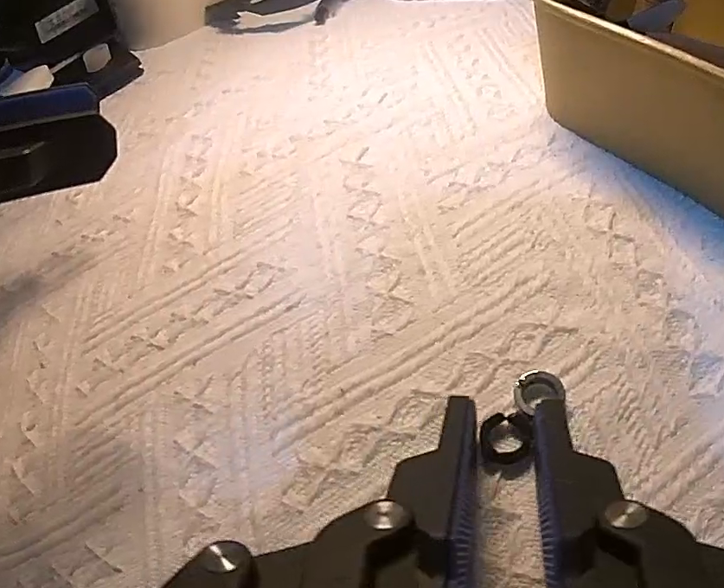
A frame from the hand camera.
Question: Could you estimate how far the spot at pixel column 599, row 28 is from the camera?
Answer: 142 millimetres

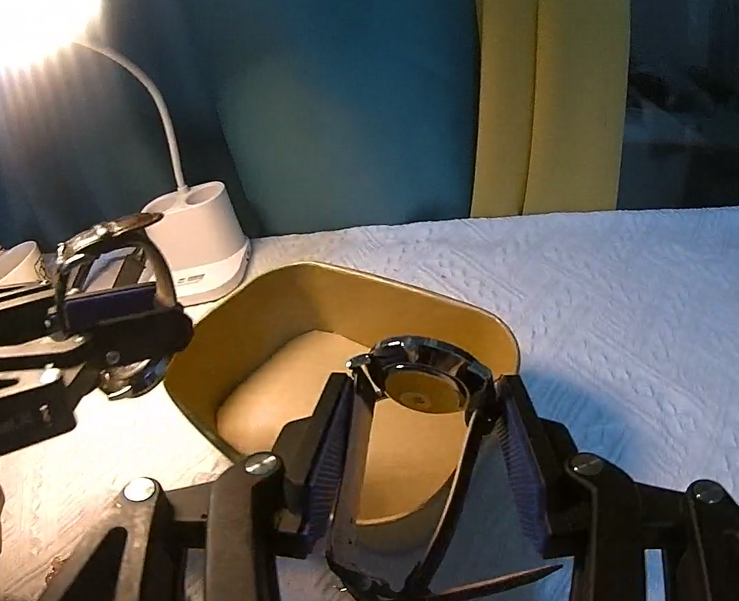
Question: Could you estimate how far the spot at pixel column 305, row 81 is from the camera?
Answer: 316 millimetres

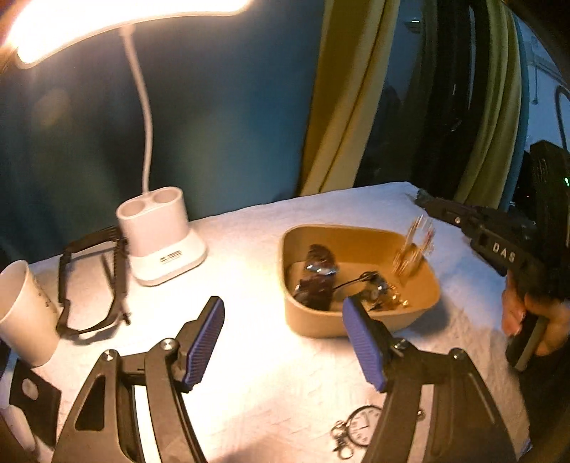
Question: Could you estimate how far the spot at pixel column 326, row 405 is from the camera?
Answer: 145 millimetres

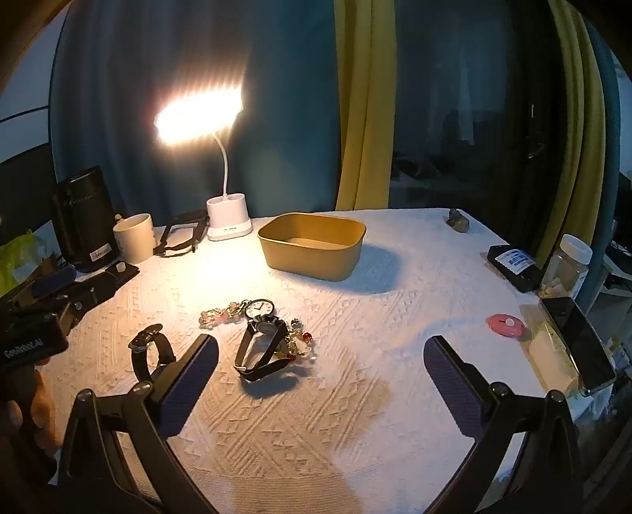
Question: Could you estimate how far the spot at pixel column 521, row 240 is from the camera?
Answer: 779 millimetres

